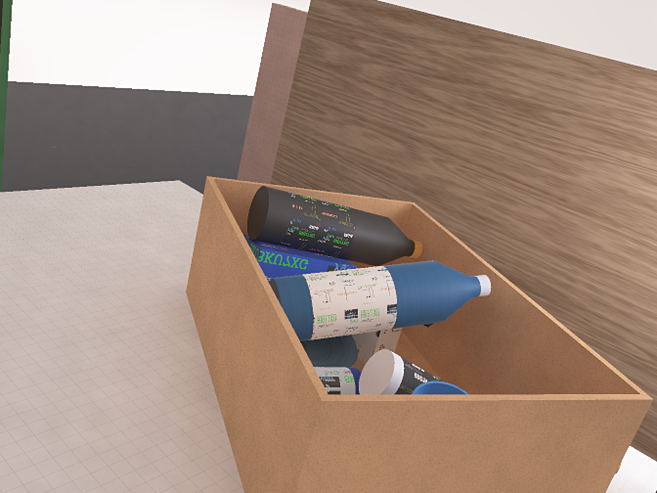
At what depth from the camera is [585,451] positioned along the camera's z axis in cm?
72.7

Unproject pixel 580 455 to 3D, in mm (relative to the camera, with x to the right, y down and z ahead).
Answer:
(279, 232, 727)

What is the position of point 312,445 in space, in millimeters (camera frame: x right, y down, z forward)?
(-15, 180, 587)

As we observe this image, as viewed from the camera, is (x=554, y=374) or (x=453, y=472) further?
(x=554, y=374)

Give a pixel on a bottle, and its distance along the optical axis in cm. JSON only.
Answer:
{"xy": [374, 297], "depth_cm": 85.0}

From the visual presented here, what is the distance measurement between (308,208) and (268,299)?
324 millimetres

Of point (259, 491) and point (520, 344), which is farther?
point (520, 344)

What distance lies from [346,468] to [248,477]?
172 millimetres

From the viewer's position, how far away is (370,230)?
3.519 feet

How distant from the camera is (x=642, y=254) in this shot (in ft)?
4.39

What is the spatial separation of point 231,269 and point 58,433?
0.29 metres

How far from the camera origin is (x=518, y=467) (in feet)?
2.29

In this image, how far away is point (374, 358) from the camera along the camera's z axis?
818 millimetres

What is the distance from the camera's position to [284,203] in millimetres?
1006

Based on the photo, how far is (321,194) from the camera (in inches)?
45.27

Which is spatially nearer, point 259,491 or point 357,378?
point 259,491

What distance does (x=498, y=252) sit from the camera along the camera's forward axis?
5.061 ft

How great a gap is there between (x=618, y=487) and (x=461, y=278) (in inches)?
14.89
